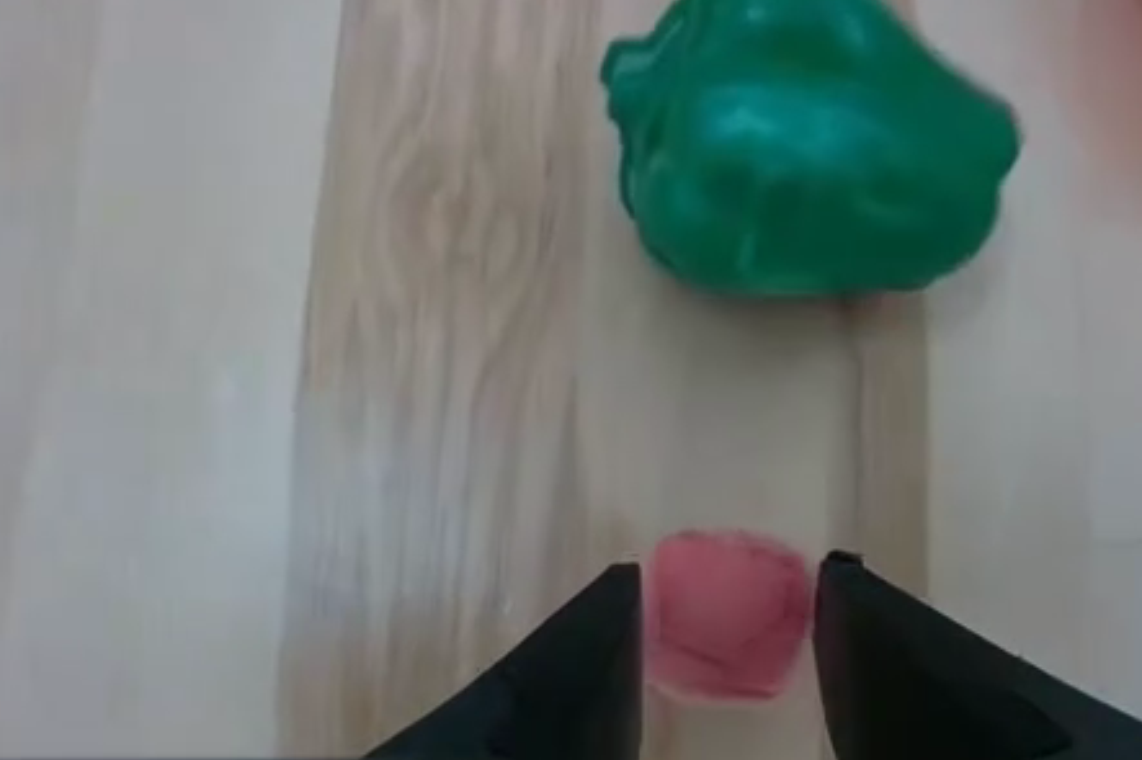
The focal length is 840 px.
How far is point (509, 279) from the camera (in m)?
0.144
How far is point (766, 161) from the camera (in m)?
0.104
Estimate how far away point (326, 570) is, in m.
0.137
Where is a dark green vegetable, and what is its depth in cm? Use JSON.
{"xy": [808, 137], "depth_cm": 10.4}
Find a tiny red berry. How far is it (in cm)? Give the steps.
Pixel: (723, 611)
Edges: (728, 532), (728, 699)
Size in pixels = 699 − 532 = 167 px
Real size ≈ 2.6 cm
Distance from the camera = focal length × real size ÷ size in pixels = 840 × 2.6 ÷ 167 = 13.1 cm
